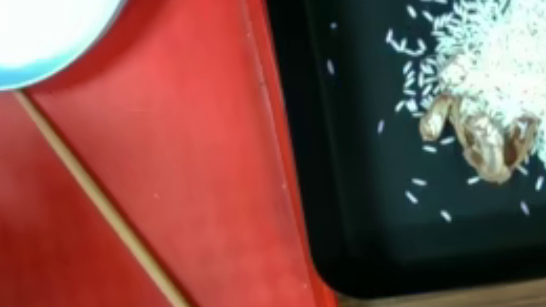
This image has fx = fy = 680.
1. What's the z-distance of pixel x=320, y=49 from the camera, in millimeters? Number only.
352
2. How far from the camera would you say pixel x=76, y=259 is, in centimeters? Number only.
40.4
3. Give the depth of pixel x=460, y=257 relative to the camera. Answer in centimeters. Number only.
33.1
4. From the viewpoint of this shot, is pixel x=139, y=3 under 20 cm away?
no
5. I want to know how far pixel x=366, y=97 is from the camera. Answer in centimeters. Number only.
34.5
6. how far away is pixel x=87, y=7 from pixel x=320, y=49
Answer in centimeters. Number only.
13.5
